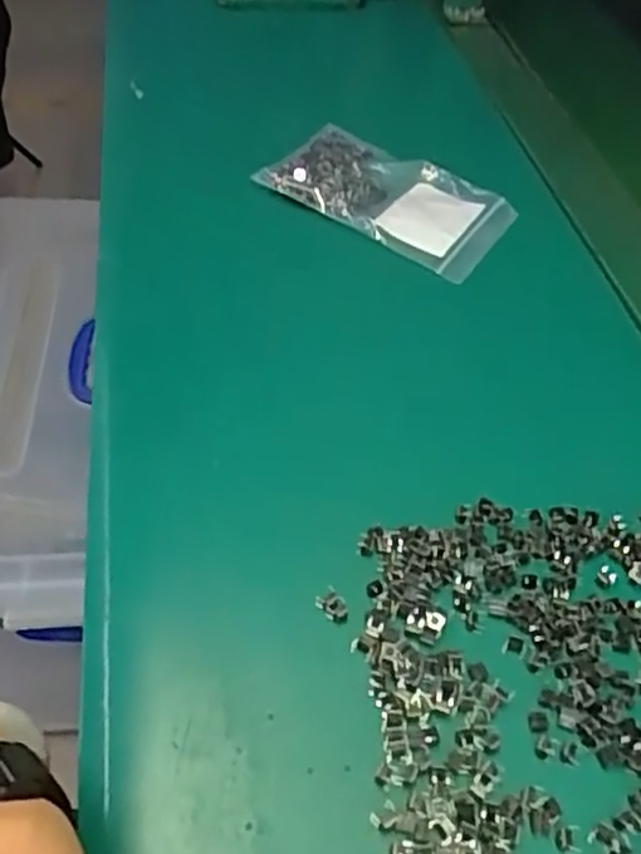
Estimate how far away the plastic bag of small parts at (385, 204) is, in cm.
52.1
